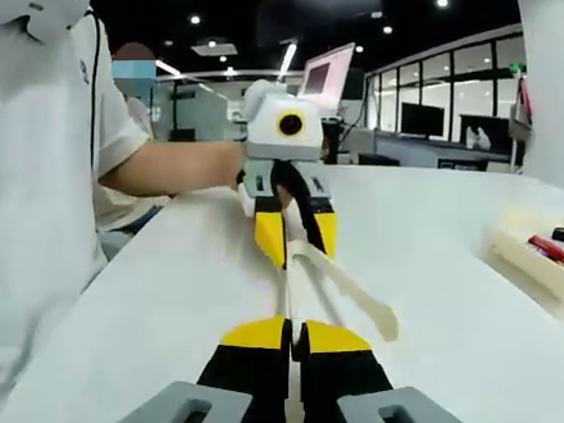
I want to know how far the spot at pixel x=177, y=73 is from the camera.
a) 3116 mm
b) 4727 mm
b
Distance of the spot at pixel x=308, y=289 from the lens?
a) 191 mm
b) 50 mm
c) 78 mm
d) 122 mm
a
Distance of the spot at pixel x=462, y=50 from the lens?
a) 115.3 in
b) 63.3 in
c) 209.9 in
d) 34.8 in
a
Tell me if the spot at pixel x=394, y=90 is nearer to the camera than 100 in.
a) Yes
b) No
b
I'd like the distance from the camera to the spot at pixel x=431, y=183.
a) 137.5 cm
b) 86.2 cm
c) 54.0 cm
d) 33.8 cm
c
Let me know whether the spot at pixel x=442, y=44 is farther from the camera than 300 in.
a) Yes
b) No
b
